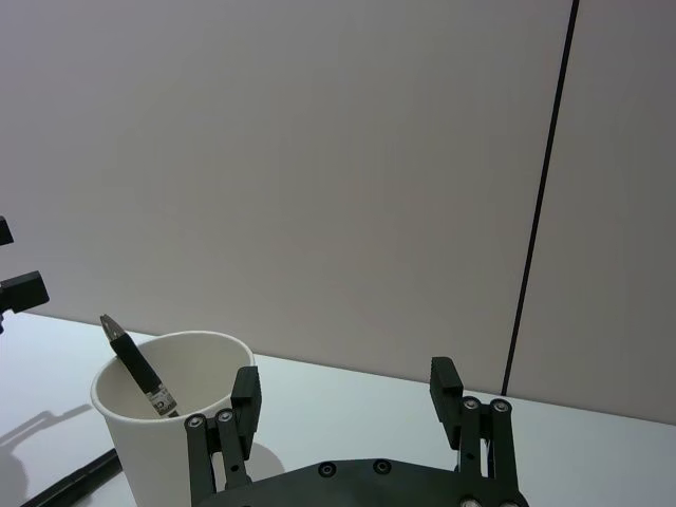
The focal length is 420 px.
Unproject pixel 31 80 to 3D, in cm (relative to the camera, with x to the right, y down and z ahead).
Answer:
(-30.5, -17.4, 41.3)

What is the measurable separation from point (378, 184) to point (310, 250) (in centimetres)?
9.3

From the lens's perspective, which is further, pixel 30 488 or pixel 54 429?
pixel 54 429

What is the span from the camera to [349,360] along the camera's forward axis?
428mm

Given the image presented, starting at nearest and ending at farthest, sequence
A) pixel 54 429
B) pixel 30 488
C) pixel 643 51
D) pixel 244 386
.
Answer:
pixel 244 386 < pixel 643 51 < pixel 30 488 < pixel 54 429

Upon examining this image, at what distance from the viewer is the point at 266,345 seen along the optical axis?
45.3 cm

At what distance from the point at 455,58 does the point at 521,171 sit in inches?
3.80

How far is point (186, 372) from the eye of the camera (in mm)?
279

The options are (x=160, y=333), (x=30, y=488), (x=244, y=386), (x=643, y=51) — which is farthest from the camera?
(x=160, y=333)

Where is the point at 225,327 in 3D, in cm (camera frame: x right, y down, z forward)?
(-12.2, 8.2, 46.1)

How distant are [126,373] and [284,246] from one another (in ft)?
0.597

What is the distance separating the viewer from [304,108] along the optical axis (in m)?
0.344

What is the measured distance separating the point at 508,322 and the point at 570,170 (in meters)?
0.137

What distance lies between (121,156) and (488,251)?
1.189ft

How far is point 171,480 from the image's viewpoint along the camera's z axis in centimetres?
22.0

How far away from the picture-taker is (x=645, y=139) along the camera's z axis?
0.281 metres

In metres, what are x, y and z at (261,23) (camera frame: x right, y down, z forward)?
(-0.059, -0.183, 0.328)

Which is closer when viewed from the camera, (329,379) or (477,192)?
(477,192)

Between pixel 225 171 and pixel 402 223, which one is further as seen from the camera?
pixel 225 171

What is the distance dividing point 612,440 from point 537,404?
61mm

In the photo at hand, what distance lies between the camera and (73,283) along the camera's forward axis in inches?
19.93

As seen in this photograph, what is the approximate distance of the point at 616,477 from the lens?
12.21 inches

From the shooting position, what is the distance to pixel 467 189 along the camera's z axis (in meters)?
0.330
